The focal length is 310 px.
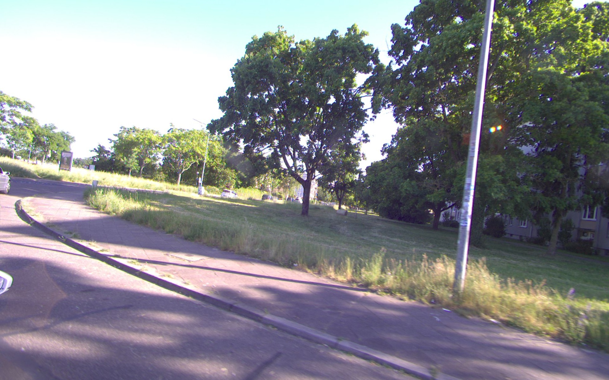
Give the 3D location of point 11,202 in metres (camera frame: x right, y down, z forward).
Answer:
(-11.30, 0.16, 12.01)

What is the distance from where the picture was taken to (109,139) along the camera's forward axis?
65056 mm

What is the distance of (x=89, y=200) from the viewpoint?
14580 millimetres

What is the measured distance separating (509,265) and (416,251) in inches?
132

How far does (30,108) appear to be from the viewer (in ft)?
160

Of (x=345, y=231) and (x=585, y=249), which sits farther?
(x=585, y=249)

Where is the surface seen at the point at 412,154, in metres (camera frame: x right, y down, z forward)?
(6.29, -2.50, 18.48)

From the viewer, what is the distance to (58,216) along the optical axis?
9588 millimetres

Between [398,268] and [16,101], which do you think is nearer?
[398,268]

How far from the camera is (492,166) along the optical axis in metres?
12.9

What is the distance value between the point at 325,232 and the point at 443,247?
629cm

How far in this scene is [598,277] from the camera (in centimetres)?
1233

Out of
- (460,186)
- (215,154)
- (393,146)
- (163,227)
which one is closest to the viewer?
(163,227)

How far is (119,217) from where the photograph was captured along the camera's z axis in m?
10.7

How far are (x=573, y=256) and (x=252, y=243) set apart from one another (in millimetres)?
26235

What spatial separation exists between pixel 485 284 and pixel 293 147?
761 inches

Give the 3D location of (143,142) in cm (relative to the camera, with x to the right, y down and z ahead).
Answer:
(-2872, -961, 5540)

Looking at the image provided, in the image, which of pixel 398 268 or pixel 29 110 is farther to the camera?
pixel 29 110

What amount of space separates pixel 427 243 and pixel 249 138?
1655cm

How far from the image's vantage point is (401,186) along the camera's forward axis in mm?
15576

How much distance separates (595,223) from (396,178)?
27.9m

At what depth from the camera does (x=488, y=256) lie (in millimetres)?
14962

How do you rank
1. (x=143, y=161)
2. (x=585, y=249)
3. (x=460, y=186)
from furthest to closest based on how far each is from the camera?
(x=143, y=161) → (x=585, y=249) → (x=460, y=186)
